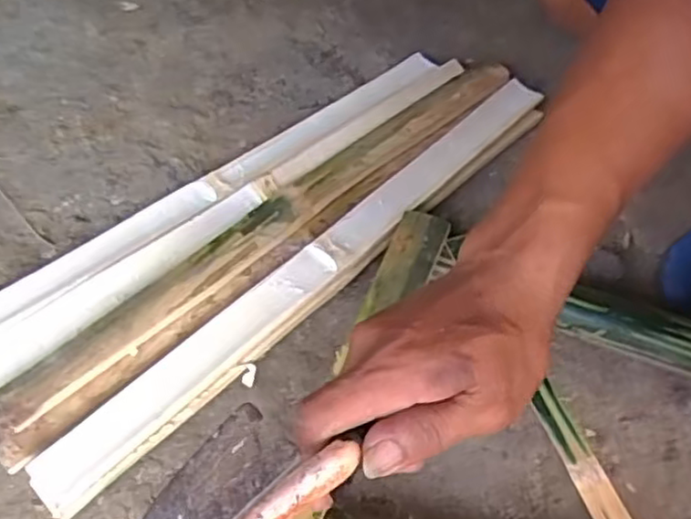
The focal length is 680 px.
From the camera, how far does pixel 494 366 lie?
28.8cm

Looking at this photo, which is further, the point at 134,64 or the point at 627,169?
the point at 134,64

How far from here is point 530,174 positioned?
345 mm

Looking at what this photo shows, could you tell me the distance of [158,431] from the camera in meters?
0.507

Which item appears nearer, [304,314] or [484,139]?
[304,314]

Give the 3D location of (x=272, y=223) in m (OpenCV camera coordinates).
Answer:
(-0.069, -0.032, 0.618)

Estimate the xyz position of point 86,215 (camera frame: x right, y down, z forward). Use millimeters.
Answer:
(-263, -44, 661)

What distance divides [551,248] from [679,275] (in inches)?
15.30

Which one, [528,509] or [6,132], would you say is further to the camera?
[6,132]

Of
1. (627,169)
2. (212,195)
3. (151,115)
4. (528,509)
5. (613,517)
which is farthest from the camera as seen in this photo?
(151,115)

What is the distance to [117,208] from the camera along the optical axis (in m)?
0.669

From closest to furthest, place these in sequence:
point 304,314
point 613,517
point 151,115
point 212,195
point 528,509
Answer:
point 613,517
point 528,509
point 304,314
point 212,195
point 151,115

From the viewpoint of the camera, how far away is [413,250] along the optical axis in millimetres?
597

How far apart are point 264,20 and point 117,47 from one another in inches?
7.65

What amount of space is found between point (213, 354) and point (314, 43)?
494 mm

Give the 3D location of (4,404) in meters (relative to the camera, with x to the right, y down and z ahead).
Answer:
(-0.266, 0.113, 0.496)

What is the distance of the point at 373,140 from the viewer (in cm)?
70.0

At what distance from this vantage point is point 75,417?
1.694 feet

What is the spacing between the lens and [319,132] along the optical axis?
0.724 metres

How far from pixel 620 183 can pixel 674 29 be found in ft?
0.246

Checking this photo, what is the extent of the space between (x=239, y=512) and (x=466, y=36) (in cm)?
79.4

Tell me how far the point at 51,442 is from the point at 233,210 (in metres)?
0.266

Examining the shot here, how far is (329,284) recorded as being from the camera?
1.972 ft
